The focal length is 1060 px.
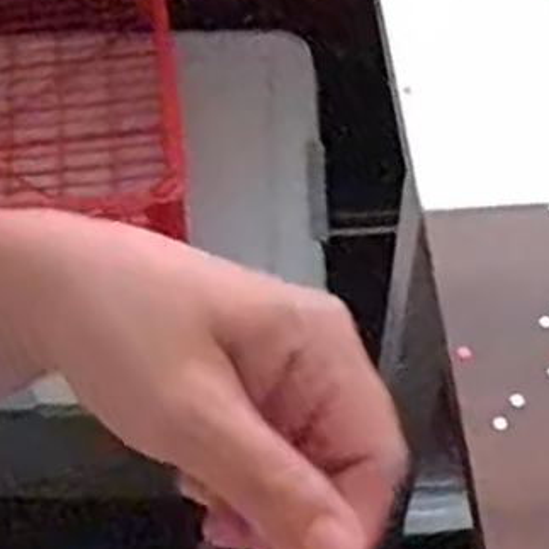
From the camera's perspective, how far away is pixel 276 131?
120.6cm

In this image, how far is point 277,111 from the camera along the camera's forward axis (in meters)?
1.184

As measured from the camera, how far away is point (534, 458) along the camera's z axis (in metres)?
0.446

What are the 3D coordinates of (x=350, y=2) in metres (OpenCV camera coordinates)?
(0.079, -0.281, 1.084)

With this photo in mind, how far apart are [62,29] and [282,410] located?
877 millimetres

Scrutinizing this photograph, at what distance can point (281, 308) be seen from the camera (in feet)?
0.916

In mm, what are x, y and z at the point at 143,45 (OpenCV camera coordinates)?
(-140, -246, 1109)

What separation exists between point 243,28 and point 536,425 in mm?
752

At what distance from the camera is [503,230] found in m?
0.506

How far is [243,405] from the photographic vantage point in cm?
26.9

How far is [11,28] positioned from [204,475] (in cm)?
89.8

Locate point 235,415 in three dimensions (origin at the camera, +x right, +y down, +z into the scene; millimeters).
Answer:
(-10, 35, 267)

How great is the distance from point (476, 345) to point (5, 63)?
2.481 feet

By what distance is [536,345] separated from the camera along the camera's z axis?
0.473 meters

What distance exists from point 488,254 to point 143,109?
71.5 cm

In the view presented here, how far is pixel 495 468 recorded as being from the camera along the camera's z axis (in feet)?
1.446

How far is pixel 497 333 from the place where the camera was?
0.476m

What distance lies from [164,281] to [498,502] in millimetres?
206
